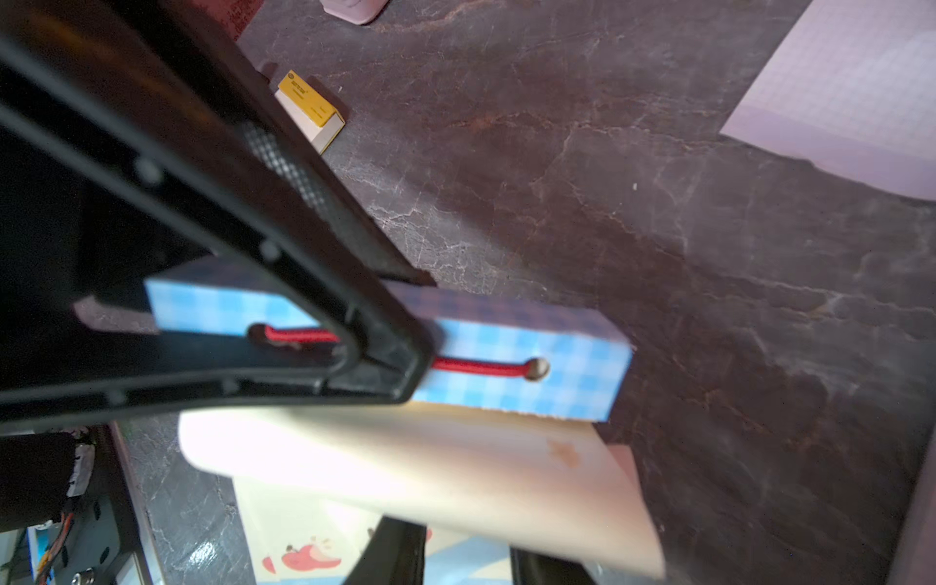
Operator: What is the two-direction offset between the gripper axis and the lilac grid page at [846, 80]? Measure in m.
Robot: right by 0.169m, up by 0.099m
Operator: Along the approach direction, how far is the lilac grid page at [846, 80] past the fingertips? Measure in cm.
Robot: about 10.7cm
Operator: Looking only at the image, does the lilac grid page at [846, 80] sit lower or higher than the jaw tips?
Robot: higher
